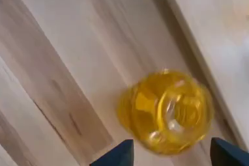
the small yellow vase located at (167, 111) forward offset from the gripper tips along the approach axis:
45 mm
